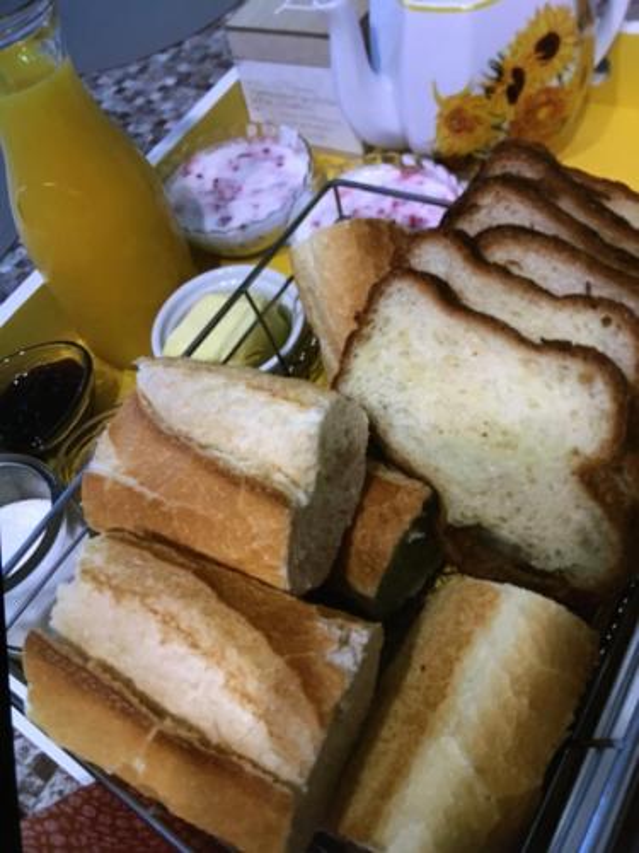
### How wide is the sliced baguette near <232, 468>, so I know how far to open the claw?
2.6in

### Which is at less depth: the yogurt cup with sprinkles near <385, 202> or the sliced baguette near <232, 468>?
the sliced baguette

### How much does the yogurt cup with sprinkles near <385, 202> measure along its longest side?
3.4in

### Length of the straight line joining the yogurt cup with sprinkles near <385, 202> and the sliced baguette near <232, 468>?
9.0in

